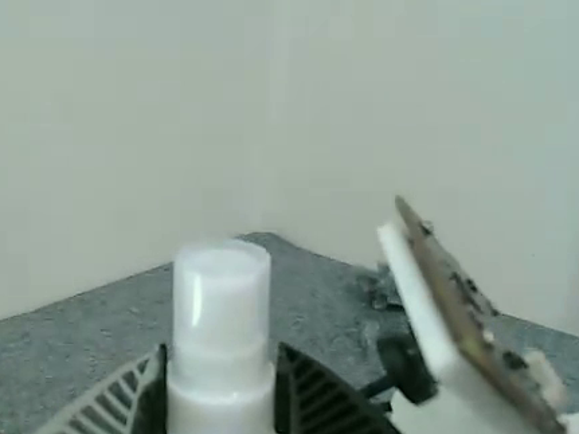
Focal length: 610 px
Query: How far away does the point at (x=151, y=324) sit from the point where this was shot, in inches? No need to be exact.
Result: 23
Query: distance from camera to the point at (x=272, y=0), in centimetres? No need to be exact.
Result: 78
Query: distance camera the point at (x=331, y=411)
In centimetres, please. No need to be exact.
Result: 11
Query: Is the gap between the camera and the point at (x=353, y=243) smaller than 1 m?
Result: yes
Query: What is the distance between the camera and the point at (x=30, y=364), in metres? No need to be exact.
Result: 0.50
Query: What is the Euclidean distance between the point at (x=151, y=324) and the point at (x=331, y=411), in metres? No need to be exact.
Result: 0.52
